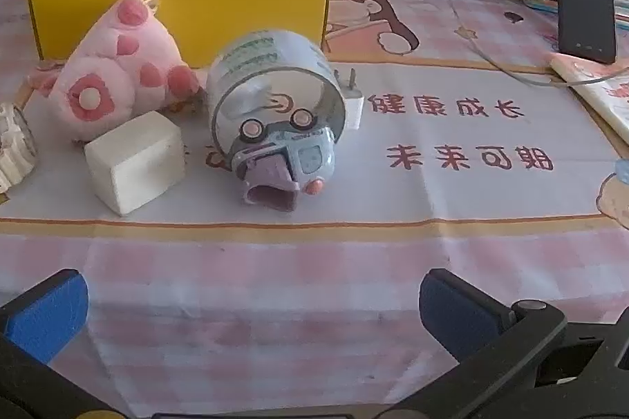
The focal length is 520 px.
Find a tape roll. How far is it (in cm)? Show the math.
Location: (272, 85)
Opposite edges: (208, 105), (334, 78)
Size in the image = √((334 - 208)² + (105 - 78)²) = 129 px
Physical size ≈ 7.2 cm
Depth = focal length · physical size / size in the image = 520 · 7.2 / 129 = 29.0 cm
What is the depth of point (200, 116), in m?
0.370
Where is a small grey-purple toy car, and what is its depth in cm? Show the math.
Location: (286, 161)
Opposite edges: (233, 170), (334, 153)
Size in the image = √((334 - 233)² + (170 - 153)²) = 102 px
Physical size ≈ 5.7 cm
Depth = focal length · physical size / size in the image = 520 · 5.7 / 102 = 29.1 cm
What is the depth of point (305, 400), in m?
0.288
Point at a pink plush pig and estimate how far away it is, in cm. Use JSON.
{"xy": [120, 79], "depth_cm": 32.0}
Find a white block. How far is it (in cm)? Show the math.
Location: (135, 161)
Opposite edges: (94, 186), (181, 138)
Size in the image = √((181 - 94)² + (186 - 138)²) = 99 px
Physical size ≈ 5.8 cm
Depth = focal length · physical size / size in the image = 520 · 5.8 / 99 = 30.5 cm
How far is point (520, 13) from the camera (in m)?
0.552
